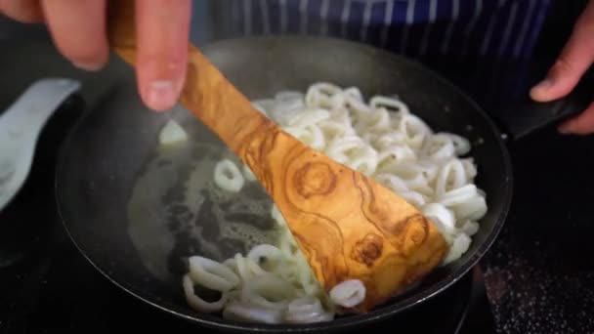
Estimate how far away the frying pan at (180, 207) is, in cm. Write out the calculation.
Edges: (56, 183), (513, 183)
True size ≈ 30.0 cm
Size in the image = 513 − 56 = 457 px
Focal length ≈ 840 px
Distance from the camera = focal length × true size ÷ size in the image = 840 × 30.0 ÷ 457 = 55.1 cm
